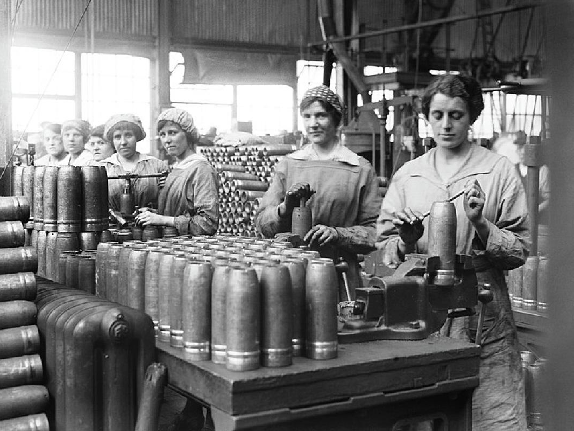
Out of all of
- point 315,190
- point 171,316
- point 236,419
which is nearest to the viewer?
point 236,419

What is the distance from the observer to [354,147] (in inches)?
418

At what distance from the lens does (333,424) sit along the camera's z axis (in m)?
2.09

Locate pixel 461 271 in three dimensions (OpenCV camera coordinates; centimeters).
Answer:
(60, 19, 249)

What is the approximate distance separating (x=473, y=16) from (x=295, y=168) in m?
6.91

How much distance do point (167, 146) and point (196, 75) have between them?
952 cm

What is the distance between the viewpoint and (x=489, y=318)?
2823 millimetres

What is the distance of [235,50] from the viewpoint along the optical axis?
14.4 metres

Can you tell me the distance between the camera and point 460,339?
8.78 feet

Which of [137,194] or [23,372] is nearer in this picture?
[23,372]

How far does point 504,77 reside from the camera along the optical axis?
1397cm

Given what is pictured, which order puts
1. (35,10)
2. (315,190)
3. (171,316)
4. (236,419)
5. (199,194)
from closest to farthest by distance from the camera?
1. (236,419)
2. (171,316)
3. (315,190)
4. (199,194)
5. (35,10)

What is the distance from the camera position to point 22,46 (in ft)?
41.3

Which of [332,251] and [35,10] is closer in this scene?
[332,251]

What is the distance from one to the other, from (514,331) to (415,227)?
64 cm

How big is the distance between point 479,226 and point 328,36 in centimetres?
1005

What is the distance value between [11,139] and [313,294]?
6.31 feet

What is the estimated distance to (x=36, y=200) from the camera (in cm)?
370

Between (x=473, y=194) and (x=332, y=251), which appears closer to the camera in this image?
(x=473, y=194)

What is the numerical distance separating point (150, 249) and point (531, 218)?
101 inches

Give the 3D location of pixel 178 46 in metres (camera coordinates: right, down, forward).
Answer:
(-2.06, -3.21, 13.83)

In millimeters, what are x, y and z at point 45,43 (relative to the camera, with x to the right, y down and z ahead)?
(-4224, -3012, 12753)

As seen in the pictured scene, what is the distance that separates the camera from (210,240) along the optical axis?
10.0 ft
